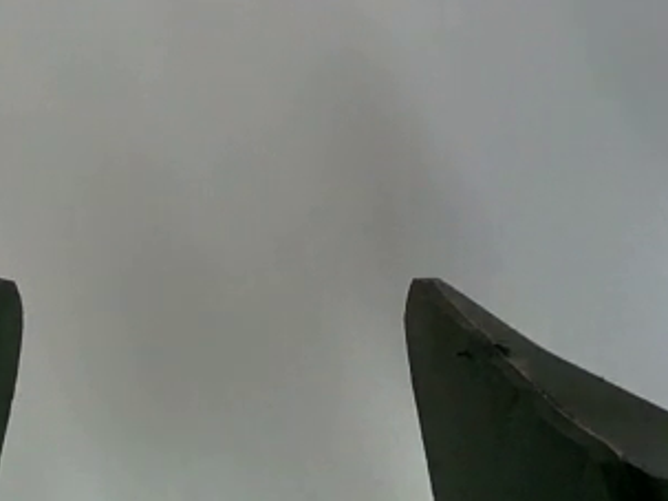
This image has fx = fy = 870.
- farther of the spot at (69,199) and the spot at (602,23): spot at (69,199)
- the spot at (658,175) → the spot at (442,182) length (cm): 6.6
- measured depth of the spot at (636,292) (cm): 27.9
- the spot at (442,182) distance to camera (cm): 29.4
